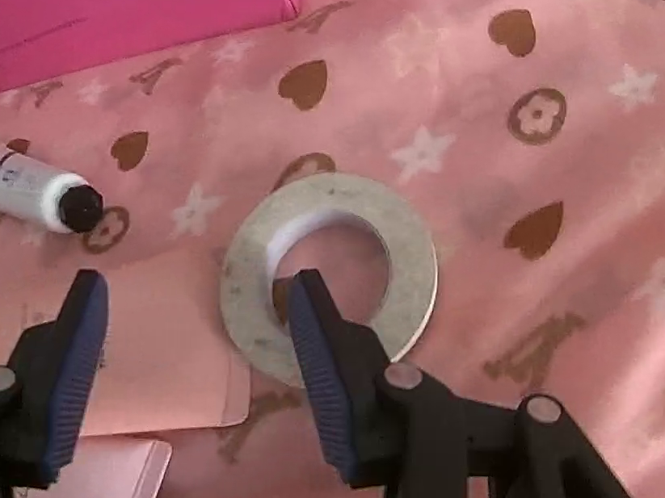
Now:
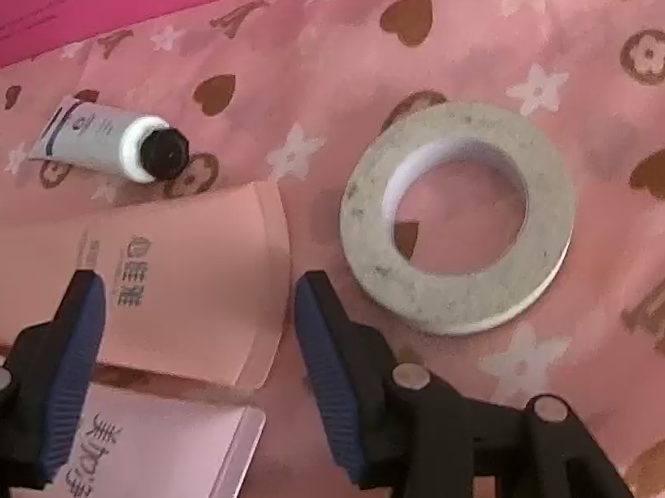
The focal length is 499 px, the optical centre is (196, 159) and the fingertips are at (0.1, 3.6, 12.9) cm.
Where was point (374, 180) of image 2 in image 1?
[248, 257]
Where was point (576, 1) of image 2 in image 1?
[470, 62]
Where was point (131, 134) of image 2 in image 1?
[51, 190]
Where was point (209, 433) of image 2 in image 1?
[124, 462]
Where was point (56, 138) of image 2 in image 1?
out of view
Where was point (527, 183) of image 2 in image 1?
[390, 251]
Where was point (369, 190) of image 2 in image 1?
[244, 268]
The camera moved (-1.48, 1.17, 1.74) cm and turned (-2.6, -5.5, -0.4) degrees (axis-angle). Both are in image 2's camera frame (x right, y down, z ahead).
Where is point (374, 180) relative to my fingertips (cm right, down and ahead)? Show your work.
Match in image 1: (248, 257)
Lens distortion: too large to triangulate
Depth by eye ≈ 12.3 cm
Right of the camera ≈ 4.6 cm
Down from the camera ≈ 0.5 cm
From the fingertips = (right, down, depth) - fingertips = (4.6, 0.5, 12.3) - (0.1, 3.6, 12.9) = (4.5, -3.1, -0.6) cm
Between the fingers? no
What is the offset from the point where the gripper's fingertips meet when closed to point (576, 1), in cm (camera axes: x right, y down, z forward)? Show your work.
Match in image 1: (470, 62)
Lens distortion: too large to triangulate
Depth by eye ≈ 11.7 cm
Right of the camera ≈ 12.0 cm
Down from the camera ≈ -5.0 cm
From the fingertips = (right, down, depth) - fingertips = (12.0, -5.0, 11.7) - (0.1, 3.6, 12.9) = (11.9, -8.6, -1.2) cm
Between the fingers? no
